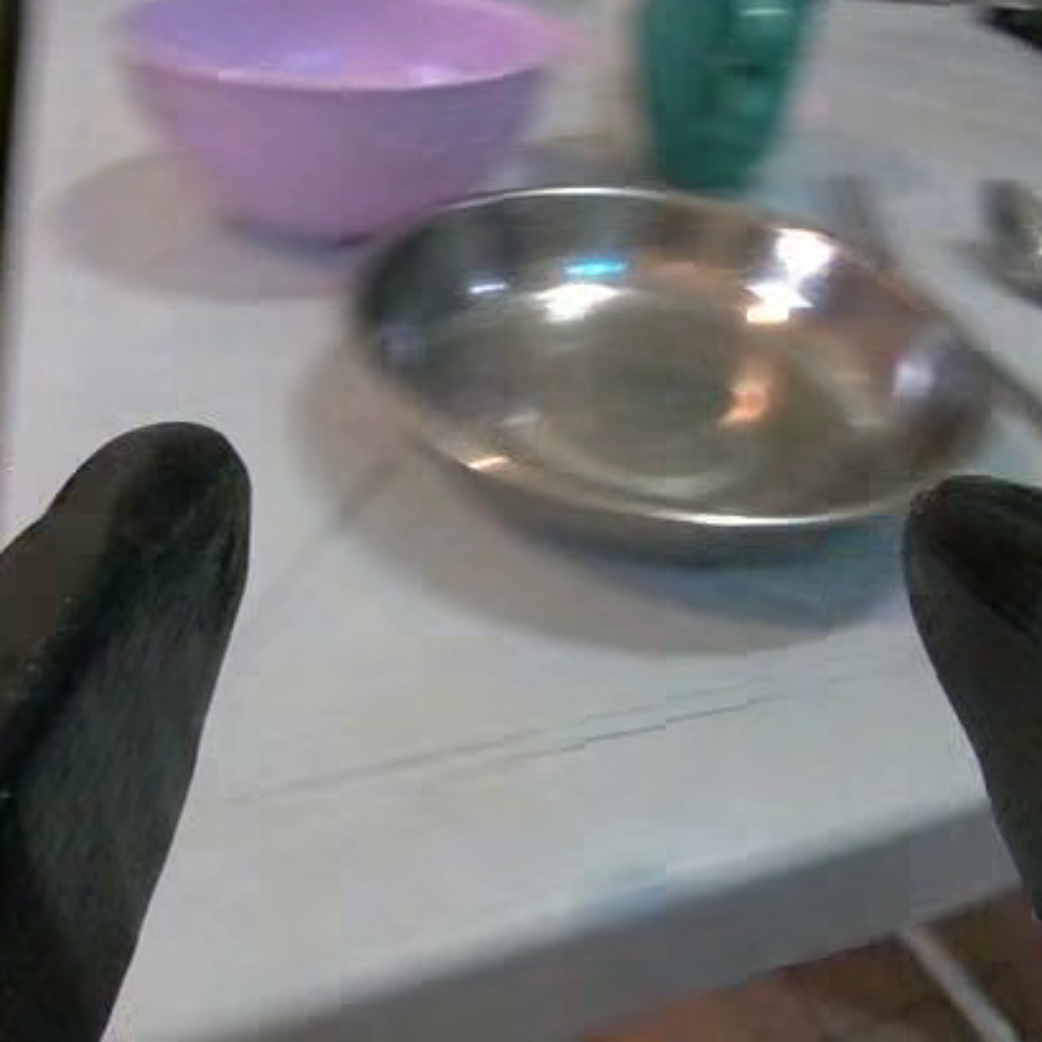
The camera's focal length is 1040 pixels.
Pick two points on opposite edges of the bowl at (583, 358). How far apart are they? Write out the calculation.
Actual span ≈ 14.7 cm
Opposite edges: (353, 312), (978, 437)
Span in the image = √((978 - 353)² + (437 - 312)²) = 637 px
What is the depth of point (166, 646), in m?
0.077
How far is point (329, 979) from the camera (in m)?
0.149
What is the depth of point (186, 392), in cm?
26.9
